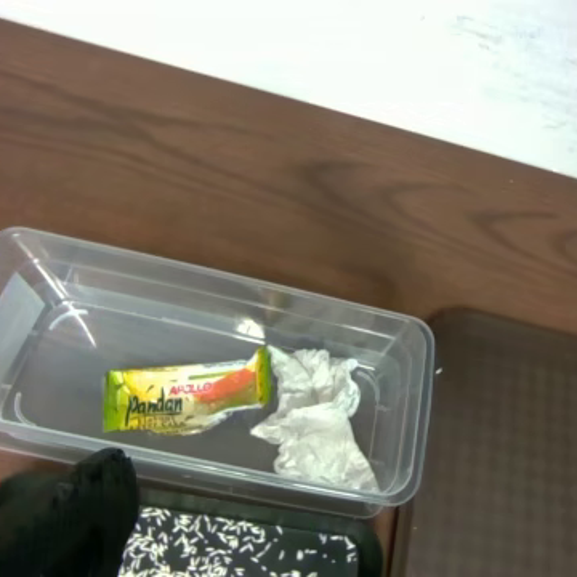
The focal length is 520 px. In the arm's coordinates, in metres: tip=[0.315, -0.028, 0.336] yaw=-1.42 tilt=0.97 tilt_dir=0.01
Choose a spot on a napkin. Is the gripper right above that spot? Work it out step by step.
Napkin: pixel (311, 420)
Going straight down, the gripper lands at: (262, 546)
Gap right in the image ≈ 0.026 m
Gap up in the image ≈ 0.087 m
Image right, in the arm's axes = (cos(yaw), sin(yaw)) = (cos(-1.42), sin(-1.42)) = (0.150, -0.989)
Image up, in the arm's axes = (-sin(yaw), cos(yaw)) = (0.989, 0.150)
Move = gap right × image right + gap up × image up = 0.026 × (0.150, -0.989) + 0.087 × (0.989, 0.150) = (0.090, -0.013) m
New position = tip + move = (0.315, -0.028) + (0.090, -0.013) = (0.405, -0.041) m
Distance to move = √(0.090² + (-0.013)²) = 0.091 m
Lined up (within 0.02 m)? 0.091 ≥ 0.02, so no
